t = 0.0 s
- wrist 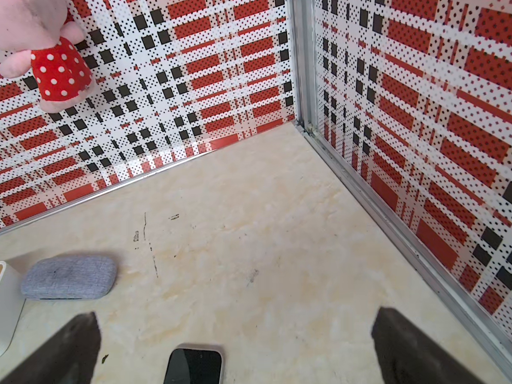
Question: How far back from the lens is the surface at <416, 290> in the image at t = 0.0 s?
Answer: around 38.7cm

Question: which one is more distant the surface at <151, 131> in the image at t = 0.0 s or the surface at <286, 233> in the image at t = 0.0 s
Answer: the surface at <151, 131> in the image at t = 0.0 s

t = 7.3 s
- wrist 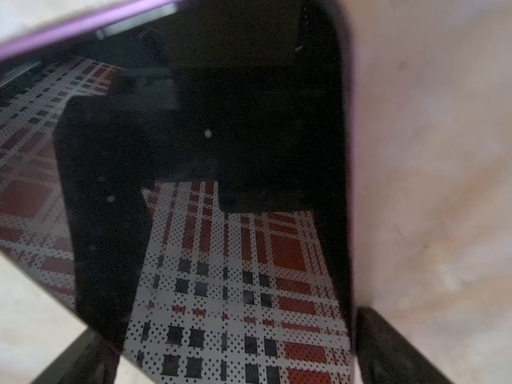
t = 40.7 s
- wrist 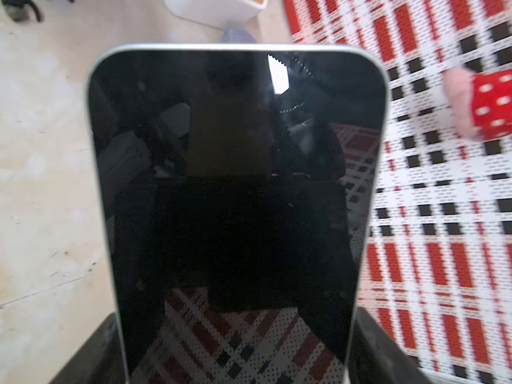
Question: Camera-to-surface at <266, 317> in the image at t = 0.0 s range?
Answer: around 39.2cm

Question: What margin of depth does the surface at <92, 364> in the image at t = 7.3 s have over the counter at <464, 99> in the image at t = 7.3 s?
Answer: around 2.2cm

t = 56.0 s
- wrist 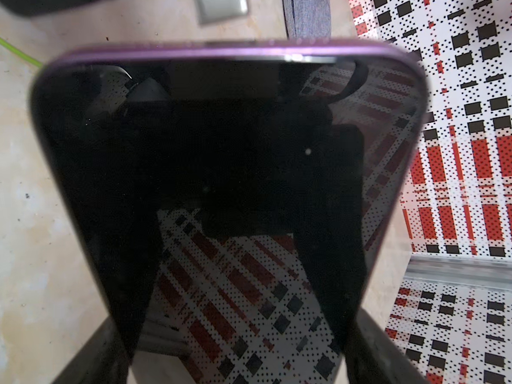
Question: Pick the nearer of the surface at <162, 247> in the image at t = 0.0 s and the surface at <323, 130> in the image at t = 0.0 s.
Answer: the surface at <162, 247> in the image at t = 0.0 s

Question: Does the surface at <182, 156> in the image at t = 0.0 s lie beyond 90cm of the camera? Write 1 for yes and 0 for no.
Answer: 0

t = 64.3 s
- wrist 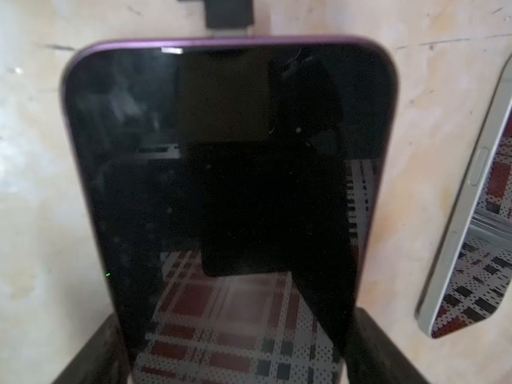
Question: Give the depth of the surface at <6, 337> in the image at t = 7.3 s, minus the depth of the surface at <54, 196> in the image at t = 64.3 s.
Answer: 3.5cm

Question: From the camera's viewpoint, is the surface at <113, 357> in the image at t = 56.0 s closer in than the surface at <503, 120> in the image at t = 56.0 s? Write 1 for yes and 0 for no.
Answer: 1

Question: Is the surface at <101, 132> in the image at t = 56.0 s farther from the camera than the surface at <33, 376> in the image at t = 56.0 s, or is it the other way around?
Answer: the surface at <33, 376> in the image at t = 56.0 s

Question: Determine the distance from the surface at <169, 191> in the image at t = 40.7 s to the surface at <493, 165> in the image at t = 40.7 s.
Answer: around 51.6cm

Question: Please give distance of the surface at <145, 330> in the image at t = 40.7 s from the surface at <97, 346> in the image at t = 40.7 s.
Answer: around 1.3cm

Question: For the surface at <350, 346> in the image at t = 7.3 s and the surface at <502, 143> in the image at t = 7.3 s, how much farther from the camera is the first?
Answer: around 5.8cm

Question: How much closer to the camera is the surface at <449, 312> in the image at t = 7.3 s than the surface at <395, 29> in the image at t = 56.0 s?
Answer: 42.7cm

